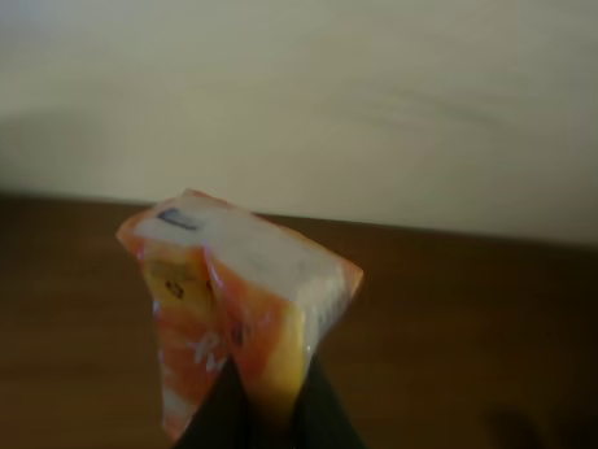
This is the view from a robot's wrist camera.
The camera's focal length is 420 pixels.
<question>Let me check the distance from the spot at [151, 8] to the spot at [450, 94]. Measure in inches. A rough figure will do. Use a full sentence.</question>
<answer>Between the spot at [151, 8] and the spot at [450, 94], the distance is 7 in.</answer>
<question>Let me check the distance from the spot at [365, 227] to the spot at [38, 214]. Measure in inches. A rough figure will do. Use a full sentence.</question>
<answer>Between the spot at [365, 227] and the spot at [38, 214], the distance is 10 in.</answer>
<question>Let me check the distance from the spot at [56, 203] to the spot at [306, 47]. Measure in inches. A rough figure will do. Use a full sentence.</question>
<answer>Between the spot at [56, 203] and the spot at [306, 47], the distance is 7 in.</answer>
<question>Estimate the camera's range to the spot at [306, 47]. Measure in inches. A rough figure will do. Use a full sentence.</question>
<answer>The spot at [306, 47] is at a depth of 8 in.</answer>
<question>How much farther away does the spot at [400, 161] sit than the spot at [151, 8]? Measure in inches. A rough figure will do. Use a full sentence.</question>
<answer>The camera's distance to the spot at [400, 161] is greater than its distance to the spot at [151, 8] by 5 in.</answer>
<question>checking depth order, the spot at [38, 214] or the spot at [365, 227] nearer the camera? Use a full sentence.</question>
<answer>Of the spot at [38, 214] and the spot at [365, 227], the camera is closer to the spot at [38, 214].</answer>
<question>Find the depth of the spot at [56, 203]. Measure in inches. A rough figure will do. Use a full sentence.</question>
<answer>The estimated depth of the spot at [56, 203] from the camera is 10 in.</answer>
